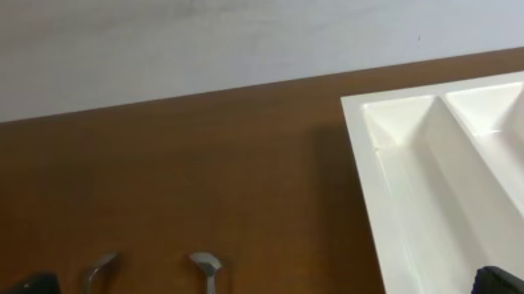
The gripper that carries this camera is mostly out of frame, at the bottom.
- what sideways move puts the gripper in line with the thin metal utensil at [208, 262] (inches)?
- Left: 1.9 in
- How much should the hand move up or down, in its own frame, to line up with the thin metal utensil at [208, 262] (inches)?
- Down: 6.3 in
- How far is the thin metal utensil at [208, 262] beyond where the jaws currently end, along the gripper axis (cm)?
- 18.6 cm
